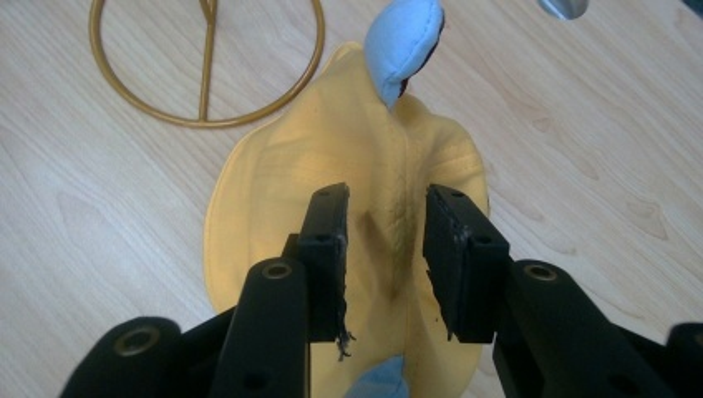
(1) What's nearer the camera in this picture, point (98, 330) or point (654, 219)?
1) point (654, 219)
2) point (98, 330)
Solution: 2
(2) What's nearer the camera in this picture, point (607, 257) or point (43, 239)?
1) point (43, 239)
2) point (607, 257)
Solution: 1
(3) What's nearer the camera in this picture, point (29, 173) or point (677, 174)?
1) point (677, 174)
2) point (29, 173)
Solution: 2
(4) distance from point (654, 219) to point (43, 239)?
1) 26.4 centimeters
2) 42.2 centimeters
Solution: 2
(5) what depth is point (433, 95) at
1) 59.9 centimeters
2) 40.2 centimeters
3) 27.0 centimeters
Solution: 3
